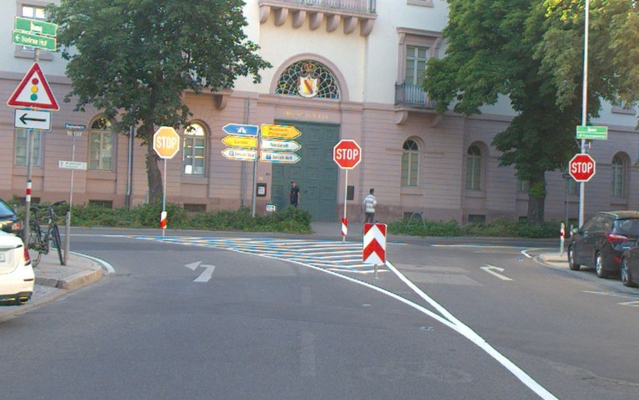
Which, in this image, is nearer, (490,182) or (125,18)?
(125,18)

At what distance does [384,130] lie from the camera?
163ft

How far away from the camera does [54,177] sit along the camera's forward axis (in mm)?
44186

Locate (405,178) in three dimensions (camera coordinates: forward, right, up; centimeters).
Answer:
(5074, 423, 100)

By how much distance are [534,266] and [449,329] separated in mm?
14331

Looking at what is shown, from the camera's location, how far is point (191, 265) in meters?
22.4

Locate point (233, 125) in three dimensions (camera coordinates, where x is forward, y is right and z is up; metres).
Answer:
(41.34, -3.46, 2.84)

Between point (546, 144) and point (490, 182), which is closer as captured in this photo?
point (546, 144)

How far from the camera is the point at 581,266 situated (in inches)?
1058

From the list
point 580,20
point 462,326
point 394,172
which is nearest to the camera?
point 462,326

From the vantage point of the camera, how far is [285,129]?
139 feet

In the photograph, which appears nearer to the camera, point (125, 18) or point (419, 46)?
point (125, 18)

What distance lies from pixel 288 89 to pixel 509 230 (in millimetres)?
16300

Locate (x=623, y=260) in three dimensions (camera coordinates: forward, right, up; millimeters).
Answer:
(23024, 6844, -1304)

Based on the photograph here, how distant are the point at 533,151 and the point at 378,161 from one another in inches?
300

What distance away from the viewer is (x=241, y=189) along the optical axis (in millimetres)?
46852

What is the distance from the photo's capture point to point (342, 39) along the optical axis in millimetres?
49179

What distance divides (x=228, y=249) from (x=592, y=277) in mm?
9731

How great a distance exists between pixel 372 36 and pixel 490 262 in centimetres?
2391

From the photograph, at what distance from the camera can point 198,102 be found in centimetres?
4601

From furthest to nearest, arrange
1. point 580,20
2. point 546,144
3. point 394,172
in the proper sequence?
1. point 394,172
2. point 546,144
3. point 580,20

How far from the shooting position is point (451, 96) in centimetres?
4558

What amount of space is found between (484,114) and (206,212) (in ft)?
57.1
